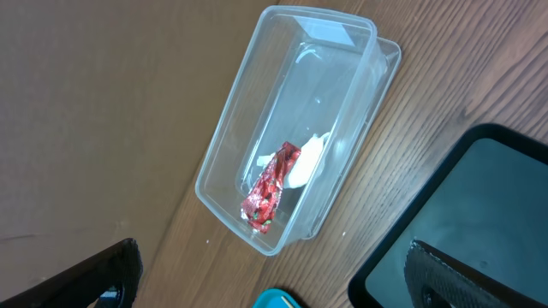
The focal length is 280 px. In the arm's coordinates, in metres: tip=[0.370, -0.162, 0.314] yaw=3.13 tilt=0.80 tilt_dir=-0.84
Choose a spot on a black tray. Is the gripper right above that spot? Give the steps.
Black tray: pixel (529, 148)
Spot straight below the gripper: (414, 207)
Gap right in the picture ≈ 0.114 m
Gap up in the picture ≈ 0.066 m
Picture right, in the arm's axes = (cos(yaw), sin(yaw)) = (cos(3.13), sin(3.13)) = (-1.000, 0.012)
Picture up, in the arm's axes = (-sin(yaw), cos(yaw)) = (-0.012, -1.000)
Move = gap right * picture right + gap up * picture up = 0.114 * (-1.000, 0.012) + 0.066 * (-0.012, -1.000) = (-0.115, -0.065) m
Goal = tip + move = (0.370, -0.162) + (-0.115, -0.065) = (0.255, -0.227) m
Distance to move = sqrt((-0.115)^2 + (-0.065)^2) = 0.132 m
Lined up (within 0.02 m)? 0.132 >= 0.02, so no
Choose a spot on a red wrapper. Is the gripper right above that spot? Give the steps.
Red wrapper: pixel (259, 204)
Spot straight below the gripper: (414, 207)
Gap right in the picture ≈ -0.196 m
Gap up in the picture ≈ -0.001 m
Picture right, in the arm's axes = (cos(yaw), sin(yaw)) = (cos(3.13), sin(3.13)) = (-1.000, 0.012)
Picture up, in the arm's axes = (-sin(yaw), cos(yaw)) = (-0.012, -1.000)
Move = gap right * picture right + gap up * picture up = -0.196 * (-1.000, 0.012) + (-0.001) * (-0.012, -1.000) = (0.196, -0.001) m
Goal = tip + move = (0.370, -0.162) + (0.196, -0.001) = (0.566, -0.163) m
Distance to move = sqrt(0.196^2 + (-0.001)^2) = 0.196 m
Lined up (within 0.02 m)? 0.196 >= 0.02, so no
